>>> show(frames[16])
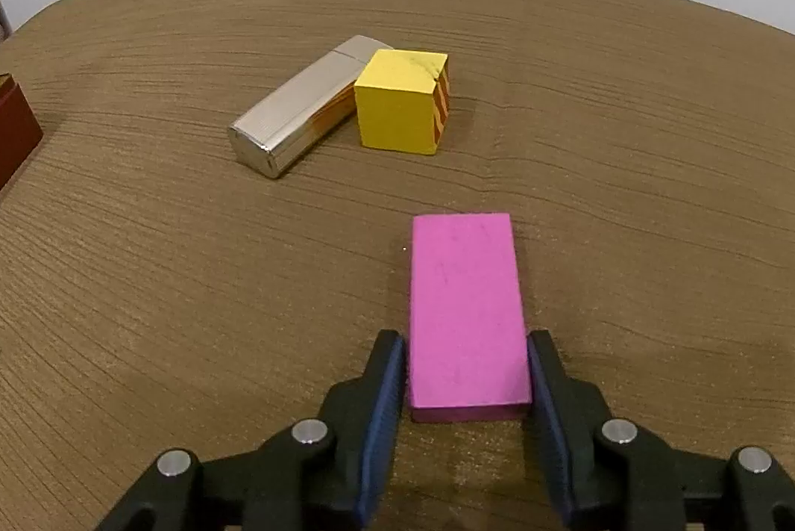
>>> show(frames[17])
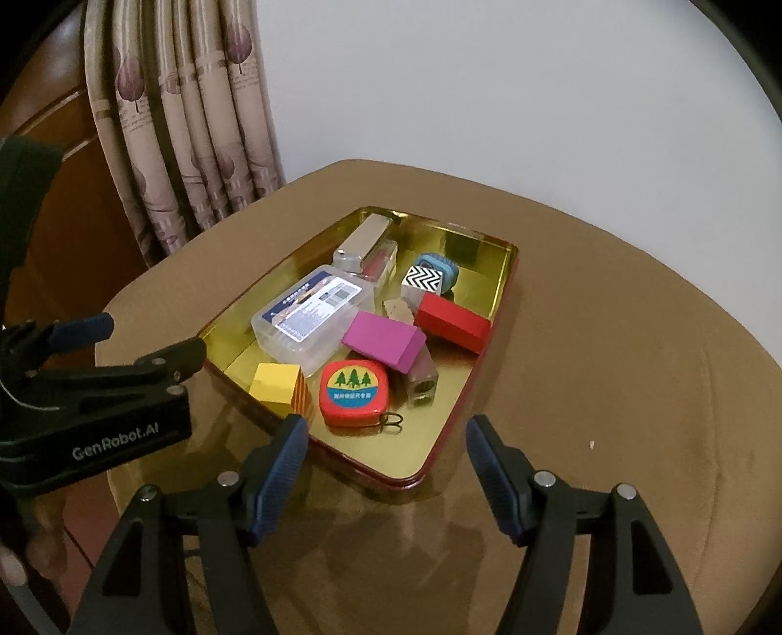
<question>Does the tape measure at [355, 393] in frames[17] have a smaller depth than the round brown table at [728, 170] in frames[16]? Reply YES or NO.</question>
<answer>NO</answer>
